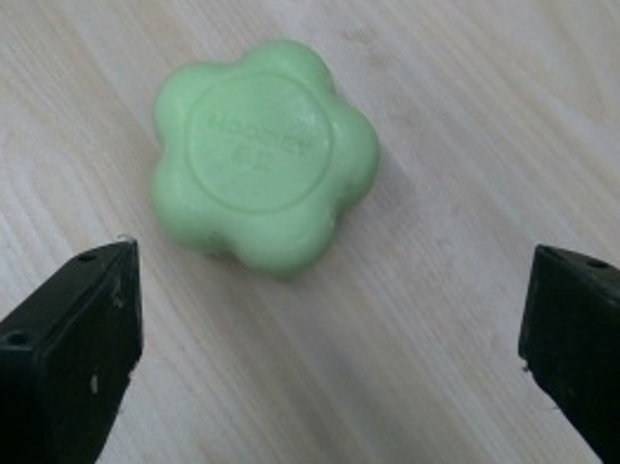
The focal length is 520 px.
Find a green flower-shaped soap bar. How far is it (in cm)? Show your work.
Location: (268, 162)
Edges: (262, 268), (269, 43)
Size in the image = sqrt((269 - 262)^2 + (268 - 43)^2) = 225 px
True size: about 6.2 cm
Depth = focal length * true size / size in the image = 520 * 6.2 / 225 = 14.3 cm
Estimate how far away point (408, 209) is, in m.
0.167
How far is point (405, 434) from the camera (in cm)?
15.7
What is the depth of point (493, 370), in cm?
16.1
